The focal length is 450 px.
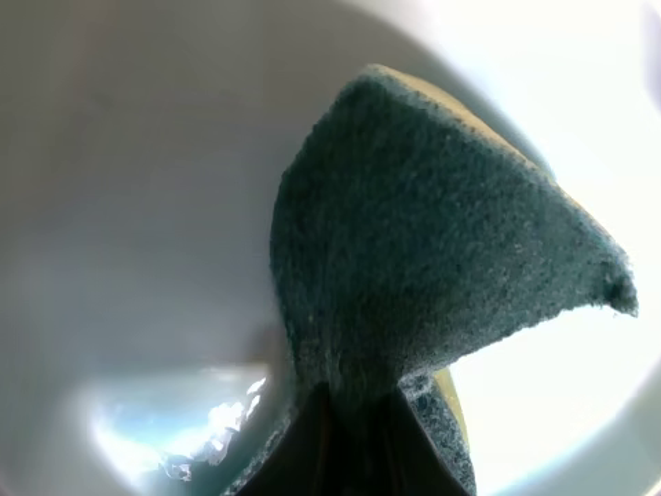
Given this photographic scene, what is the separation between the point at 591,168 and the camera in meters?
0.112

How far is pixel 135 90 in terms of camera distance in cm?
8.8

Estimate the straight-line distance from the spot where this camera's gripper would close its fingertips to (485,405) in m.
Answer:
0.057

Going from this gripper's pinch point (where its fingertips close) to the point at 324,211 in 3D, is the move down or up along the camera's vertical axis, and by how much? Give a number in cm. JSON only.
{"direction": "up", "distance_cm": 4.1}

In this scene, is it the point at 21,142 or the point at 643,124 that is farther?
the point at 643,124

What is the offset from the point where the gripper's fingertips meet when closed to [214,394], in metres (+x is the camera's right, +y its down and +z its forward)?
(-0.032, 0.001, 0.011)

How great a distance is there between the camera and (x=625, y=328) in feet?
0.432

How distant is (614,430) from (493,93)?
0.395ft

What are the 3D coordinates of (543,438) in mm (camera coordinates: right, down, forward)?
(69, 61, 139)

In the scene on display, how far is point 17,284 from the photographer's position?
94 mm

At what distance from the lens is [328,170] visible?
3.60 inches

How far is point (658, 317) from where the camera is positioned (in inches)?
5.20

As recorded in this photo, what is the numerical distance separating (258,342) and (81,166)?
0.052 meters

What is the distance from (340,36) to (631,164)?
0.082 m

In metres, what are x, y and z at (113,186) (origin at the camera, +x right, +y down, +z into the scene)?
(-0.044, -0.012, 0.093)

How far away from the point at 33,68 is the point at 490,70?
0.092 metres

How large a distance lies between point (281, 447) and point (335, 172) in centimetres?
5.2

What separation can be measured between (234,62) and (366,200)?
1.49 inches

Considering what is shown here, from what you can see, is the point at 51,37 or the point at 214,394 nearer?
the point at 51,37

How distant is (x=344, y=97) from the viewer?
90mm

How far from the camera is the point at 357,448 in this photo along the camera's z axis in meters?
0.085

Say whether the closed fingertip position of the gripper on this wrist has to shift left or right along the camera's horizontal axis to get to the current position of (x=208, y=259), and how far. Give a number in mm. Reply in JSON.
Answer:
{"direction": "left", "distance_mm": 31}

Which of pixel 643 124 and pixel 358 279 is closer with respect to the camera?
pixel 358 279

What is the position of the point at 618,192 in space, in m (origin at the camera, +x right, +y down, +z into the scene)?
(0.074, -0.014, 0.111)

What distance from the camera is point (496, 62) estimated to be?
9.9 centimetres
